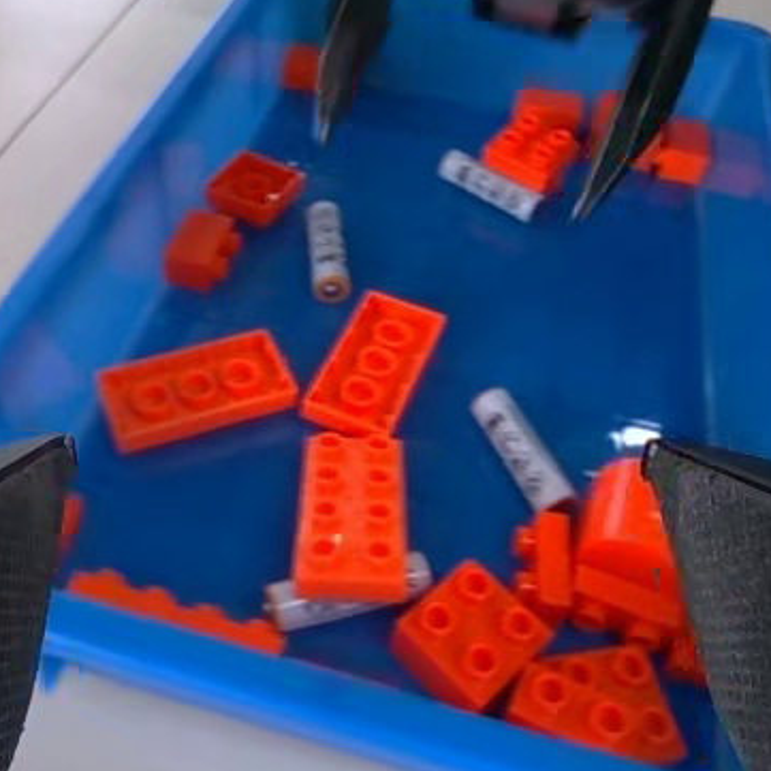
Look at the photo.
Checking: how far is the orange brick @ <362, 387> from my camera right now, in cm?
27.5 centimetres.
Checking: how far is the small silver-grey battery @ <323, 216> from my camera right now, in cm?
32.4 centimetres.
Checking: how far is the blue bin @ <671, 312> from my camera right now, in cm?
31.7 centimetres.
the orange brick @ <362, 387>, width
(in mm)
29 millimetres.
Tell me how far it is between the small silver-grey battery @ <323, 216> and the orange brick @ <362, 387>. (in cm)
8.4 centimetres.
